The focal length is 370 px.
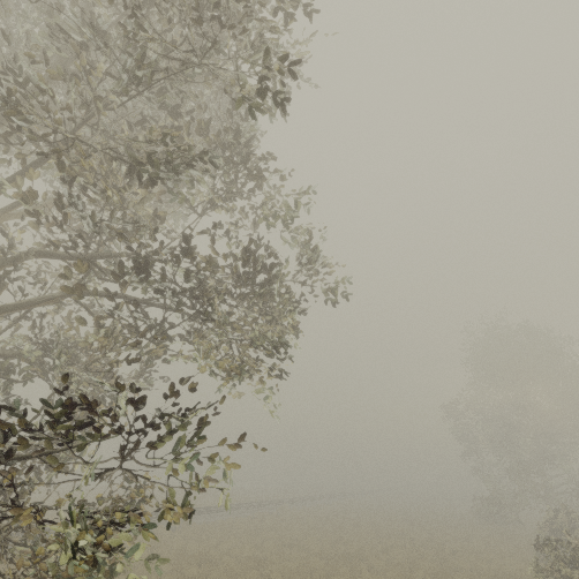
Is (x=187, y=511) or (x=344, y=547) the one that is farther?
(x=344, y=547)

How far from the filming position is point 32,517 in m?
4.71

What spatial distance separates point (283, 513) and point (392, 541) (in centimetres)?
1377

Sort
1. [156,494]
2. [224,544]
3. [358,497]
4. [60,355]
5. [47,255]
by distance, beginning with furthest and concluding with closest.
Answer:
[358,497]
[156,494]
[224,544]
[60,355]
[47,255]

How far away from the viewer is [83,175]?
7.12 metres

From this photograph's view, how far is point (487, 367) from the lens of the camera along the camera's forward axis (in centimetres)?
3421

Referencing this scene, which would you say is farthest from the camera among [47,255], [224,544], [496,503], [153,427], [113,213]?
[496,503]

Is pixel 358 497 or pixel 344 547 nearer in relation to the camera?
pixel 344 547

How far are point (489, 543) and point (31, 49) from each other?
3399 centimetres

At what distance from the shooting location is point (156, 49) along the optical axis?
7866 mm

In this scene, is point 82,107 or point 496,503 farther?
point 496,503

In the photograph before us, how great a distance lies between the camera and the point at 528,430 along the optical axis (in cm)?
3479

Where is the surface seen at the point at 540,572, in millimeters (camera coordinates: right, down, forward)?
(9320, 10421, 13517)

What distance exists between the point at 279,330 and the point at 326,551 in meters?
18.8

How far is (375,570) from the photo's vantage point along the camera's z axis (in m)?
19.2

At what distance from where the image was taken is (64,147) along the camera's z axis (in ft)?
22.1

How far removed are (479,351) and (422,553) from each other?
22.8m

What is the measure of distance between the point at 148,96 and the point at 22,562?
23.2 feet

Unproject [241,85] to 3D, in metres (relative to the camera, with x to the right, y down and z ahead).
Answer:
(-0.60, -2.64, 4.70)

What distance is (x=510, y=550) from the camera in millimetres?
23927
